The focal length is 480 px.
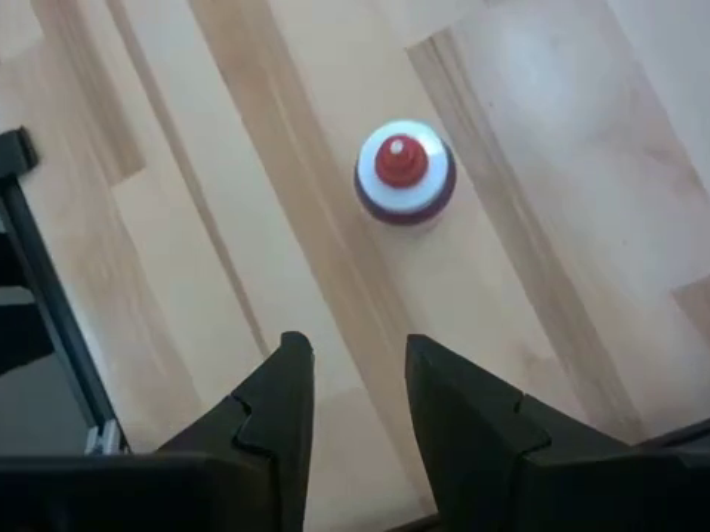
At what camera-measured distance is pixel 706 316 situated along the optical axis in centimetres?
22.8

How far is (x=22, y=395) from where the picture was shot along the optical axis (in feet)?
3.31

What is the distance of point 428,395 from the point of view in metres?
0.09

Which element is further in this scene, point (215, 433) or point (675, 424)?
point (675, 424)

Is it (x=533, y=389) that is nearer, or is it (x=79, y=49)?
(x=533, y=389)

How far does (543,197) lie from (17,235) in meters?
0.29

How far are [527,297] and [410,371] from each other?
15.3 cm

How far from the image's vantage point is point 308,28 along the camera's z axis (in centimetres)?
24.8

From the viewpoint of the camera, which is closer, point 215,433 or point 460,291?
point 215,433

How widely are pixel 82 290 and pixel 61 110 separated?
0.11 meters

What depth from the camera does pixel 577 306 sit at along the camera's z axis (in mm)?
235

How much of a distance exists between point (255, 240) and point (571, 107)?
167 millimetres

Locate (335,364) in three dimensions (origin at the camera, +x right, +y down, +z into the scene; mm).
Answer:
(-11, 51, 251)

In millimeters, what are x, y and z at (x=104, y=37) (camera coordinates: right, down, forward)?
(-143, -130, 263)

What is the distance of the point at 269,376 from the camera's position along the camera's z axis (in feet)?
0.27

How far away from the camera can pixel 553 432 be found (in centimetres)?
6.6

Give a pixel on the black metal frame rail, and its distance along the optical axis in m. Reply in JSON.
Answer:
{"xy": [25, 243], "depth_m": 0.272}

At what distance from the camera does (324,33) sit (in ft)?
0.81
